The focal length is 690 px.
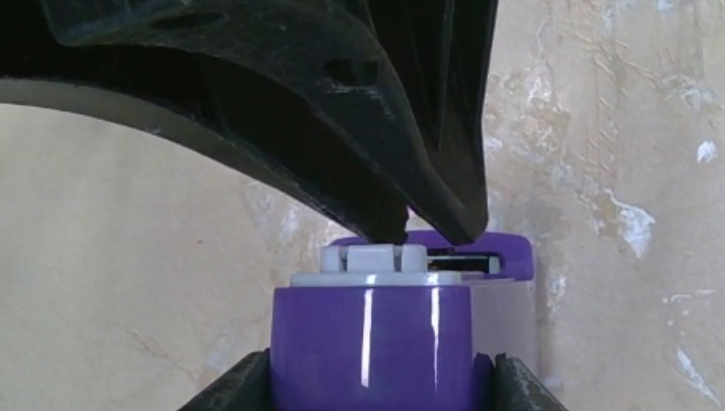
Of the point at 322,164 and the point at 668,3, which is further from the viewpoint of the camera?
the point at 668,3

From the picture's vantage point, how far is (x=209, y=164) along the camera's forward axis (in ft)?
1.242

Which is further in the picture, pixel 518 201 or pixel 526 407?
pixel 518 201

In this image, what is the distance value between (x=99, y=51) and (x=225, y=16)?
3.9 cm

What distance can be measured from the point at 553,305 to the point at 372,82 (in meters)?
0.226

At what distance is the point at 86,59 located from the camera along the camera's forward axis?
111 millimetres

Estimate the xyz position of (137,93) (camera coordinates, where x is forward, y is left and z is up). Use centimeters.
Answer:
(11.9, 3.7, 1.8)

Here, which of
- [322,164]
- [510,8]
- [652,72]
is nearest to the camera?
[322,164]

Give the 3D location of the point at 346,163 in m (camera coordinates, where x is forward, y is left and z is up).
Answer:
(0.164, 0.003, 0.010)

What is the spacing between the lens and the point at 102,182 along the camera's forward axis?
396mm

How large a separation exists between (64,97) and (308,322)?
0.056 meters

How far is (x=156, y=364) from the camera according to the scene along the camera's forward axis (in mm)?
359

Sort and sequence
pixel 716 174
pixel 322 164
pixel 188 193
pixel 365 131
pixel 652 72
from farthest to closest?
pixel 188 193 > pixel 652 72 > pixel 716 174 > pixel 322 164 > pixel 365 131

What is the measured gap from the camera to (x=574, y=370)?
0.298m

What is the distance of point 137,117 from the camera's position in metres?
0.129

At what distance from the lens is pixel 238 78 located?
0.137 metres

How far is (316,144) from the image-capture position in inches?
6.09

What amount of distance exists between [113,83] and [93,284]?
0.293 meters

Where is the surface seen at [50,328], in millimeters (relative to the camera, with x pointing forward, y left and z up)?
(383, 169, -68)

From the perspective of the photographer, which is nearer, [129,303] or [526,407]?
[526,407]

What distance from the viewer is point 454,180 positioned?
0.152 metres

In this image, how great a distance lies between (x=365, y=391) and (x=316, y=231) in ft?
0.757

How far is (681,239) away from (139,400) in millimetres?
279
